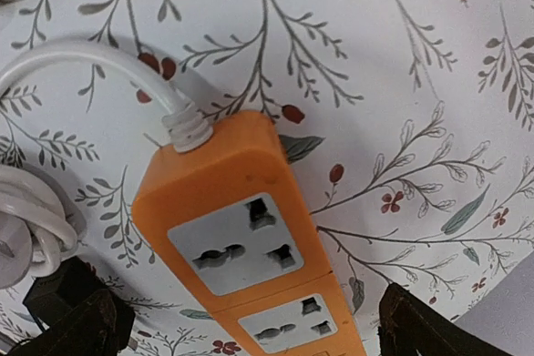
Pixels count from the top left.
A guess about which side of the black plug the orange power strip is on turned out incorrect. Which side was guessed, left or right?
A) right
B) left

B

For a person facing the camera, which one is on their left, the black plug or the orange power strip?
A) the orange power strip
B) the black plug

A

Suppose you trimmed away the left half of the picture. Would most of the flower-pattern table cloth at (x=383, y=45) remain?
A) yes
B) no

A

